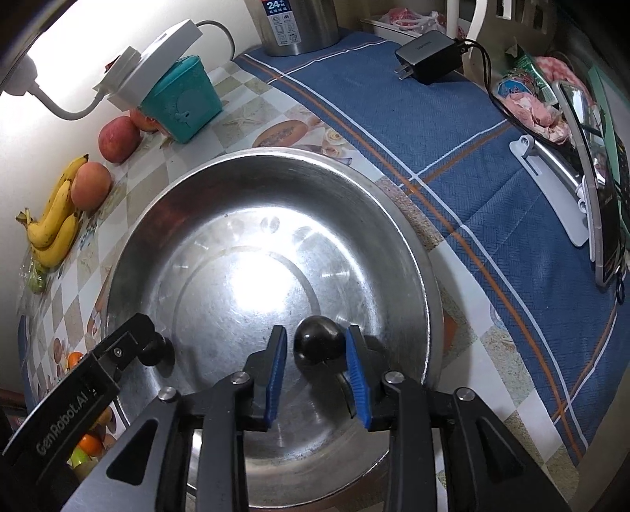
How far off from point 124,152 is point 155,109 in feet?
0.49

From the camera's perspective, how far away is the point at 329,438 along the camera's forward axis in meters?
0.12

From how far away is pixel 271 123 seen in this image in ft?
0.65

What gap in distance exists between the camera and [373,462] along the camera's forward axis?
8.9 cm

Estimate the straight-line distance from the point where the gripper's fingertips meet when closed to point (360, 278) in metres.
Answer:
0.04

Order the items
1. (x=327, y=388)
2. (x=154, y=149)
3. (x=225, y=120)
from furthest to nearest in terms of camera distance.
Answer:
(x=154, y=149)
(x=225, y=120)
(x=327, y=388)

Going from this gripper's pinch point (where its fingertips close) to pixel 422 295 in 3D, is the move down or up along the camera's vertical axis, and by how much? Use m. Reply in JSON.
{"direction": "up", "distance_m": 0.025}

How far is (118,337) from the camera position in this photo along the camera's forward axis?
3.83 inches

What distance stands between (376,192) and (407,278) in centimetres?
4.8

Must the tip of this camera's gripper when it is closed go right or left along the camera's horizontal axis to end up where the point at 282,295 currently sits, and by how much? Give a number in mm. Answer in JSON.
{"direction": "left", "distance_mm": 20}

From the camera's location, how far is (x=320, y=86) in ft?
0.68

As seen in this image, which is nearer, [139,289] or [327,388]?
[327,388]

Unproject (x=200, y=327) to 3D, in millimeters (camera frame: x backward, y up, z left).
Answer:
(-154, -40, 80)

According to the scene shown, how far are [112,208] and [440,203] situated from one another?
1.179ft

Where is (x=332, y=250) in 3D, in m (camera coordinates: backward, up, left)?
(-0.148, 0.012, -0.012)

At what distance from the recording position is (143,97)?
0.14 m

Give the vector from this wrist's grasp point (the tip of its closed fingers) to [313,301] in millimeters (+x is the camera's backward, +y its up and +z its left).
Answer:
(-14, 18, 1)

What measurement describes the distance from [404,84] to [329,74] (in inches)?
3.45

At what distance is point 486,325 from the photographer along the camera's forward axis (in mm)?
117

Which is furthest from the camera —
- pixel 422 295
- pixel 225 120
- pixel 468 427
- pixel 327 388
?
pixel 225 120

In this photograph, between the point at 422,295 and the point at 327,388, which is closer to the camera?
the point at 422,295

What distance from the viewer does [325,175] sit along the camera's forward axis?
133 millimetres

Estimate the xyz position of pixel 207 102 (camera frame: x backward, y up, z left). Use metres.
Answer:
(-0.204, 0.189, 0.120)

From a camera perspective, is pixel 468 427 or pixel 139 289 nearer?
pixel 468 427

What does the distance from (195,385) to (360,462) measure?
12.0 cm

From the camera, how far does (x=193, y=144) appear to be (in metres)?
0.22

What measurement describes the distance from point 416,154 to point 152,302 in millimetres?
242
